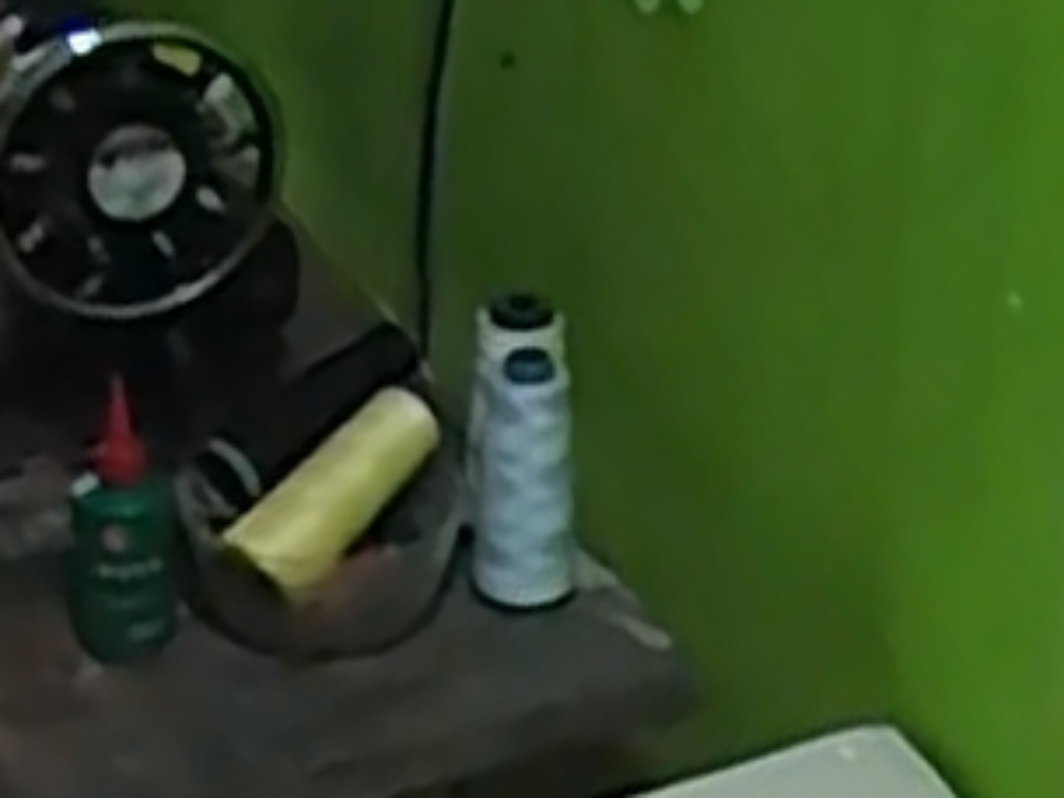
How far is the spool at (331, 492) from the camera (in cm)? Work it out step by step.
Opposite edges: (255, 573), (434, 411)
Physical size ≈ 10.3 cm
Size in the image = √((434 − 255)² + (573 − 411)²) = 241 px
Focal length ≈ 2480 px
Depth = focal length × physical size / size in the image = 2480 × 10.3 / 241 = 106.0 cm
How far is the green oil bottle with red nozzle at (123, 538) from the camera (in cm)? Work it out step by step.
Opposite edges: (112, 375), (127, 664)
Physical size ≈ 12.1 cm
Size in the image = √((127 − 112)² + (664 − 375)²) = 289 px
Depth = focal length × physical size / size in the image = 2480 × 12.1 / 289 = 103.8 cm
